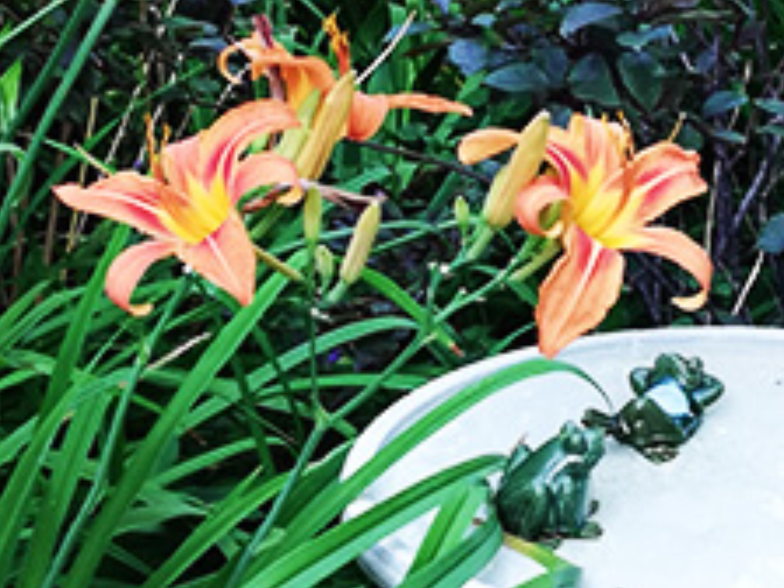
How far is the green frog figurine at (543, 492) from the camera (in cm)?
160.4
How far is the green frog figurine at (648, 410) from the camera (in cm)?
177.5
